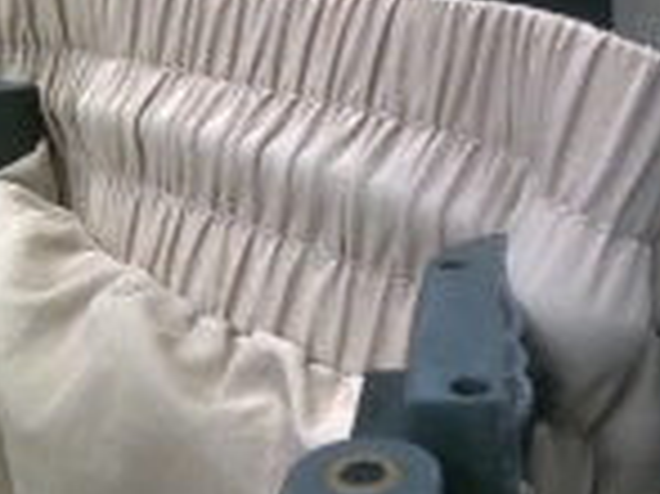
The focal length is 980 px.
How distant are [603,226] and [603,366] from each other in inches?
0.52

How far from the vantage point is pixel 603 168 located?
0.296 ft

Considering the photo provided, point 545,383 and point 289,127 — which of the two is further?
point 289,127

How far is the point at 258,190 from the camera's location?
15.8 centimetres

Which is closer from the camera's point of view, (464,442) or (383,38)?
(464,442)

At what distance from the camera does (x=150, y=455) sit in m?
0.141

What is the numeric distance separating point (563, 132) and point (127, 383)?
77 mm

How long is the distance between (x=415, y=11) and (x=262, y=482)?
0.225 ft

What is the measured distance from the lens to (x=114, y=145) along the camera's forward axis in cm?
18.3

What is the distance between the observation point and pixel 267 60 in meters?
0.165

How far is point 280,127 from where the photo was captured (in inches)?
6.22

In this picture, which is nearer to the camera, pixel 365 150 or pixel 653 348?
pixel 653 348

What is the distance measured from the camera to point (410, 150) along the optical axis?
5.45 inches

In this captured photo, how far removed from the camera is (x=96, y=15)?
0.189m

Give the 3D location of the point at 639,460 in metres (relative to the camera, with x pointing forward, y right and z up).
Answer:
(0.089, 0.029, -0.020)

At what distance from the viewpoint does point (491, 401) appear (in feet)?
0.242

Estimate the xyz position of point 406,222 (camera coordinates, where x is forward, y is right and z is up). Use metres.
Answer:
(0.136, 0.011, 0.003)

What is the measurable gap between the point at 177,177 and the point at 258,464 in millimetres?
58

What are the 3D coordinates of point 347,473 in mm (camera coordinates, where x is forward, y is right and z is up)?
(71, 2, -16)

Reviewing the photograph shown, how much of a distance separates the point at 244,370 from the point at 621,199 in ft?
0.237
